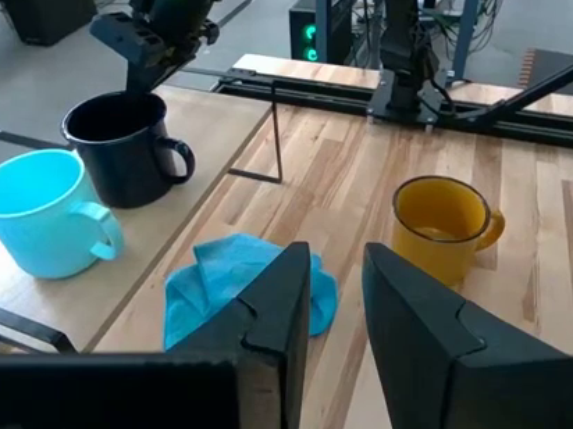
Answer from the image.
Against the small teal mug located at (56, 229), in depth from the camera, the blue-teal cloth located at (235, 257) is farther.
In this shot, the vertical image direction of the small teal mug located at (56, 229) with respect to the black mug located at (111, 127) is down.
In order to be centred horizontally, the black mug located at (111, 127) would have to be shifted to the right.
